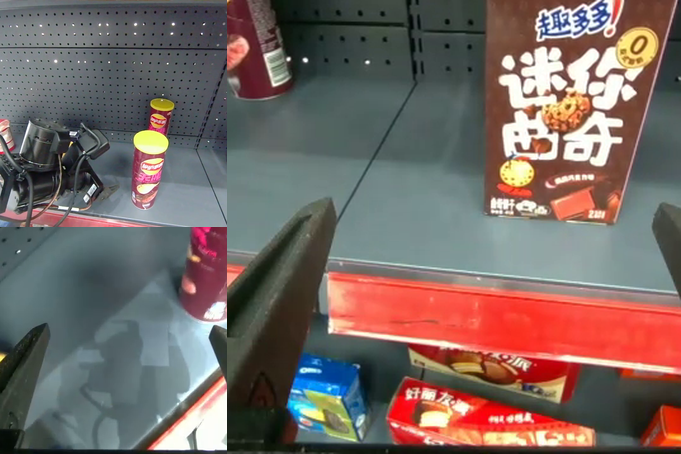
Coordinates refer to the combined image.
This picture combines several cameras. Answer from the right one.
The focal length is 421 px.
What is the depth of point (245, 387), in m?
0.07
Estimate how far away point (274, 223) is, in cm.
28.1
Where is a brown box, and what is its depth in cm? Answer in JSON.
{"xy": [580, 105], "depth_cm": 21.9}
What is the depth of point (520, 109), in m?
0.22
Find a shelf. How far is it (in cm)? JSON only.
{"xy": [381, 188], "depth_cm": 30.8}
